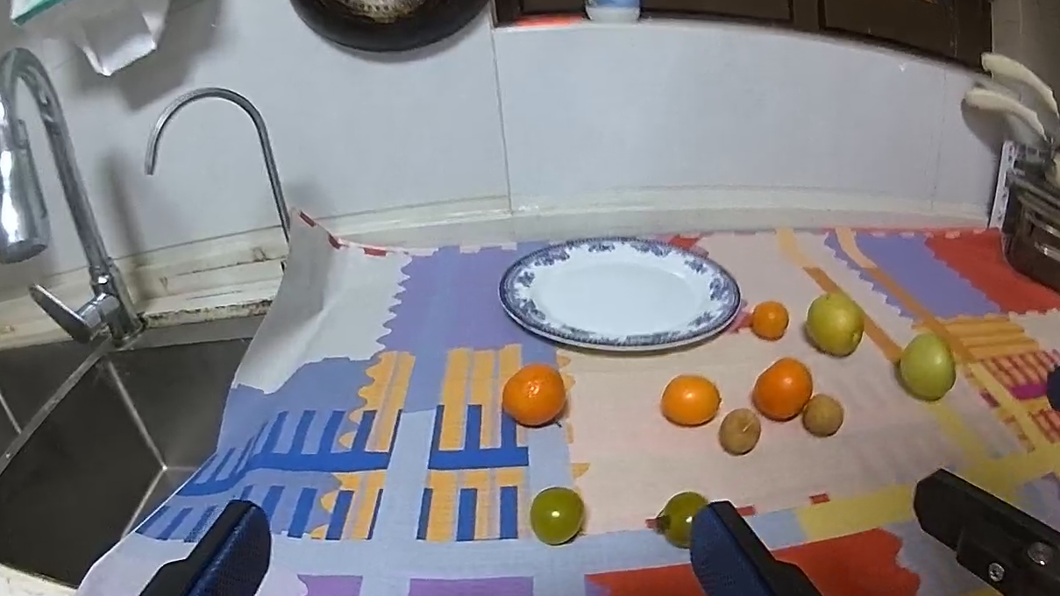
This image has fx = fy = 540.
The estimated width of the green fruit near (556, 513) is 1in.
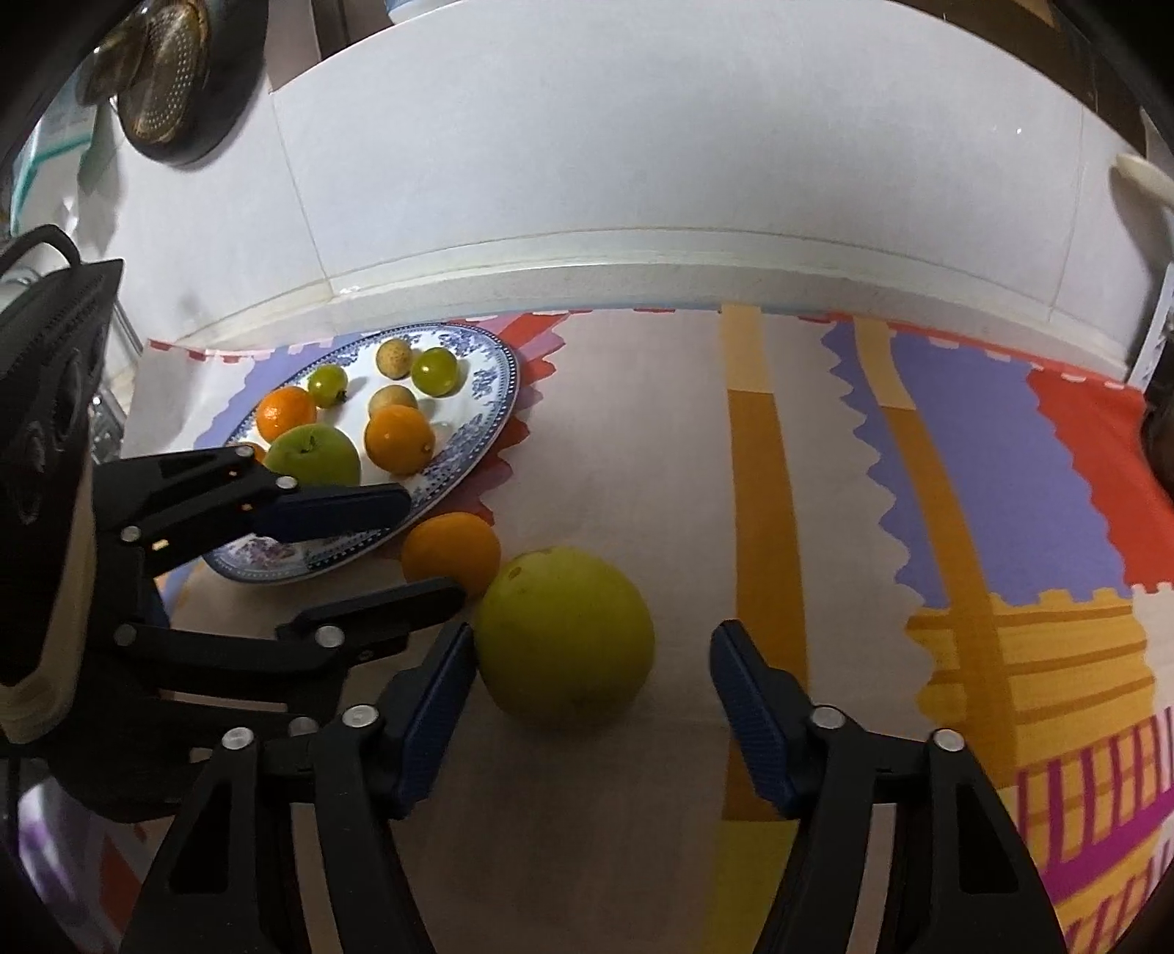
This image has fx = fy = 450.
The estimated width of the large yellow-green fruit near (564, 627) is 2in.
